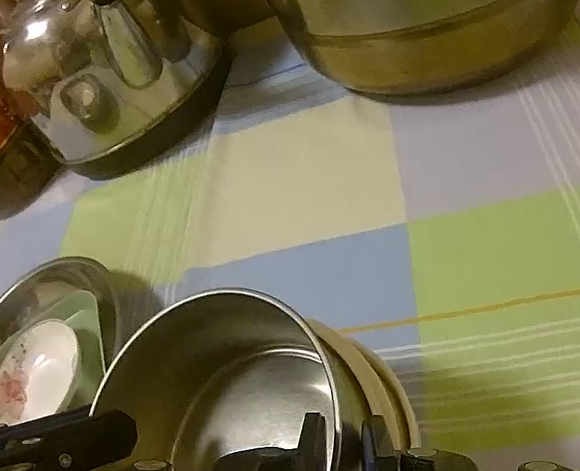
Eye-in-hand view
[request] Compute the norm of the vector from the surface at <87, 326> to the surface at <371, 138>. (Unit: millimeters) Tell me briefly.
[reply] Best guess: 266 mm.
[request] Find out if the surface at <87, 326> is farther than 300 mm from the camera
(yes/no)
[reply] yes
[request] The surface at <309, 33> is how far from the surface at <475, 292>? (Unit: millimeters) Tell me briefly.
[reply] It comes to 230 mm.
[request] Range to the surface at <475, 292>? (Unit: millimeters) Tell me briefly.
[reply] Depth: 291 mm.
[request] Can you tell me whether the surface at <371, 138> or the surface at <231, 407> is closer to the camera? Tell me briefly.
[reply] The surface at <231, 407> is closer.
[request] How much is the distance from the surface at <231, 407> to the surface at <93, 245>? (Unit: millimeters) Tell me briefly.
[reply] 354 mm or so.
